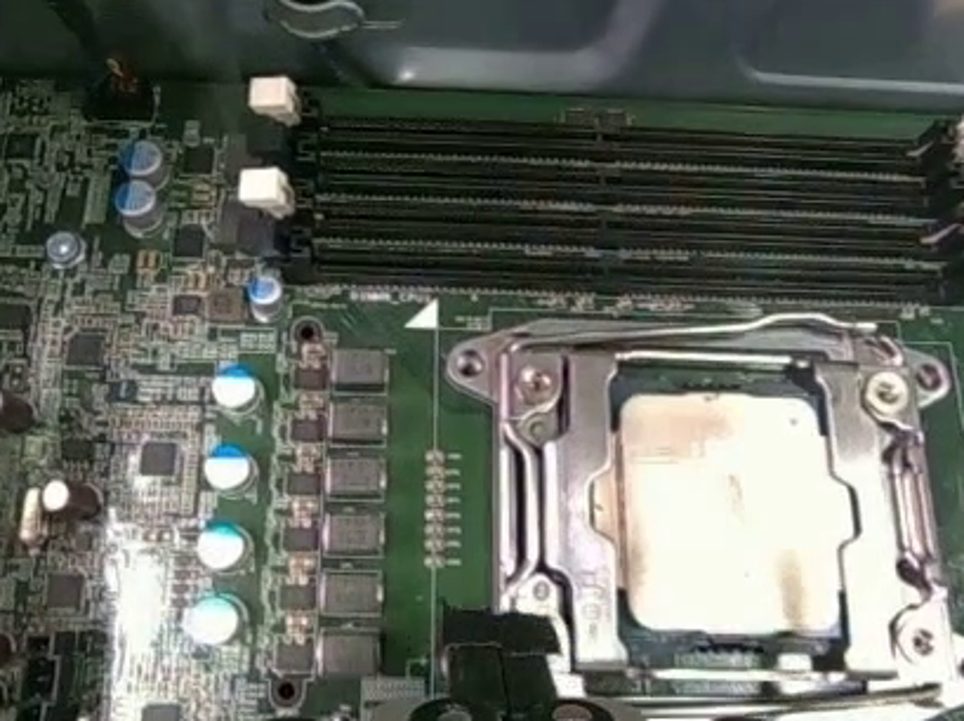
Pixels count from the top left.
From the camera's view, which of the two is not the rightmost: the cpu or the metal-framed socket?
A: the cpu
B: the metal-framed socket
B
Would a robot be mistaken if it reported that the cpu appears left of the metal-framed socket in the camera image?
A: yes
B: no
A
